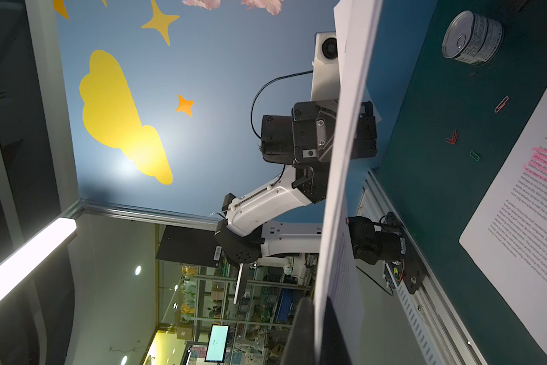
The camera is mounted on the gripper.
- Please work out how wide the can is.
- 9 centimetres
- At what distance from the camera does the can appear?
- 44 centimetres
